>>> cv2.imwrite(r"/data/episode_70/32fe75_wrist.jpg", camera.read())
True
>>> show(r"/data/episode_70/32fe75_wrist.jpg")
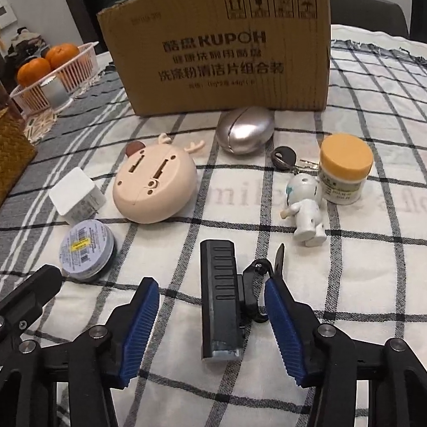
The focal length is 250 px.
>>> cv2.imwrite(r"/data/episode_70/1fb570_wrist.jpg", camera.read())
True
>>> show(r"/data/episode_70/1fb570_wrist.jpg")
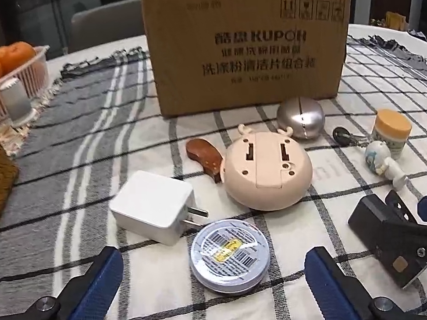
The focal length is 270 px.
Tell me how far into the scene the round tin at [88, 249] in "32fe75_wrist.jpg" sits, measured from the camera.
17.4 cm
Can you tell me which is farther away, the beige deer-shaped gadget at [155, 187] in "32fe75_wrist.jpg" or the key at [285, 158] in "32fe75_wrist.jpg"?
The key
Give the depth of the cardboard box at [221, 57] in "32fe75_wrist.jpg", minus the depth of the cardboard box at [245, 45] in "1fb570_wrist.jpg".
-4.0 cm
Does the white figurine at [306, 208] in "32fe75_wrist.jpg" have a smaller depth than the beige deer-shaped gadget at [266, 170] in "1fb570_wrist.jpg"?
Yes
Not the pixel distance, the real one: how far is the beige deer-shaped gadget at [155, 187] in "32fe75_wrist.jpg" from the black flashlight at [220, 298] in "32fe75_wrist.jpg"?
9.1 cm
